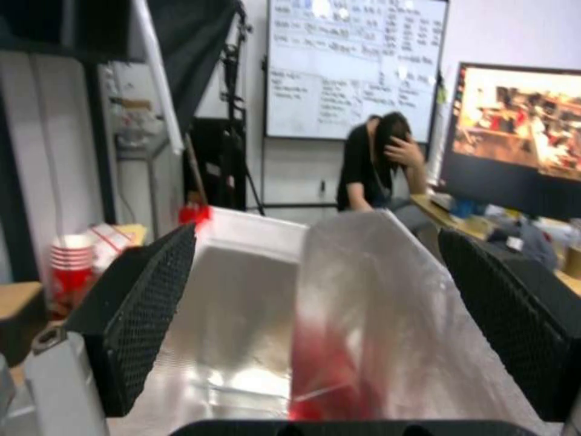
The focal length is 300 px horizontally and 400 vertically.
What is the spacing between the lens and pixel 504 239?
3.449 ft

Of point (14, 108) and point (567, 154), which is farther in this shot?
point (567, 154)

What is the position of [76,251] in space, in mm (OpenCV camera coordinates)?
(-659, 71, 901)

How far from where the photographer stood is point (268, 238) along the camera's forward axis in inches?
12.01

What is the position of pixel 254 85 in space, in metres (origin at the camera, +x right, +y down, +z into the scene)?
(-0.298, -0.844, 2.443)

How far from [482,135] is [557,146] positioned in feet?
0.751

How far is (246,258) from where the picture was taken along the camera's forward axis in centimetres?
29.9

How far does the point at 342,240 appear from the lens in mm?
333

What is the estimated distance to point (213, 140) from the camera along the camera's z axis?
2.510 m

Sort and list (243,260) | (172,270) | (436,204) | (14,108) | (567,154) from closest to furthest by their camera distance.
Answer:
(172,270), (243,260), (14,108), (567,154), (436,204)

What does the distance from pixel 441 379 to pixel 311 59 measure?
2372 millimetres

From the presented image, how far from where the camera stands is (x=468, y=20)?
8.243 ft

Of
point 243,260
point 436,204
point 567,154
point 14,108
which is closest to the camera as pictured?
point 243,260

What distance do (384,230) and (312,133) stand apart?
7.413 ft

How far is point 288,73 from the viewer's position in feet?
7.714

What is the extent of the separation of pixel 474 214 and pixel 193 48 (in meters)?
1.267

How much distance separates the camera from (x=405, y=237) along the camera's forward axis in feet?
0.949

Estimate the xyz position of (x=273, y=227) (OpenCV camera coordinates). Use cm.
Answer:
(-1.7, 0.6, 30.9)

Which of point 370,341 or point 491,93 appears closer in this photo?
point 370,341

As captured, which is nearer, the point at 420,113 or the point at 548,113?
the point at 548,113

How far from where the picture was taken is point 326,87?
243.0 cm

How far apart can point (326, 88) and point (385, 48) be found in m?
0.556

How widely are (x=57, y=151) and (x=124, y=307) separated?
43.00 inches
